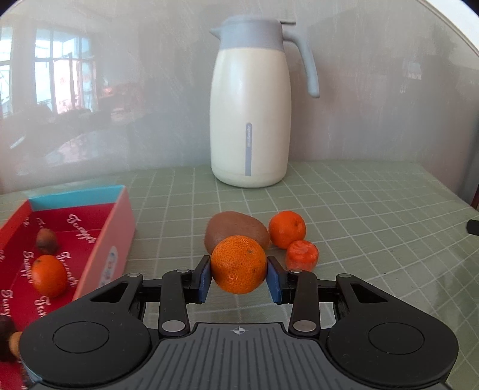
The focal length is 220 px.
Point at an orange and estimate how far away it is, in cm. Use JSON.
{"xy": [238, 259], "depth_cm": 12.1}
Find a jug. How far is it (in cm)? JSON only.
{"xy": [250, 103], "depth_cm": 27.8}
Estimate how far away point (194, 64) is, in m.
0.345
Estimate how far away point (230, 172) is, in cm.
33.0
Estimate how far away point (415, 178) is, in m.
0.400
